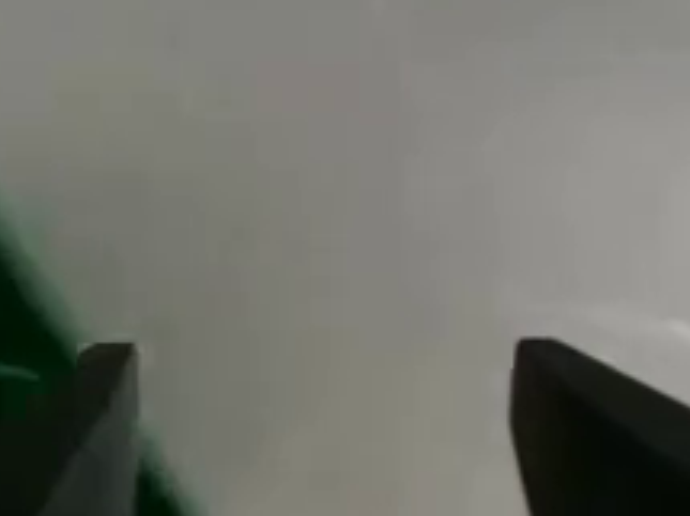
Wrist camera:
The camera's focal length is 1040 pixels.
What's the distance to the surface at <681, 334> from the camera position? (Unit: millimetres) 207
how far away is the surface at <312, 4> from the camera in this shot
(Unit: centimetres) 17.7
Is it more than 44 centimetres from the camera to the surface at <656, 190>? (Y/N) N.
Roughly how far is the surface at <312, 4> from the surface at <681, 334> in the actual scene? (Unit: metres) 0.095
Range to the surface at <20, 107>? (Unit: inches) 6.2
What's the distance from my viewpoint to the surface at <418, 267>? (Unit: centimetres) 18.4
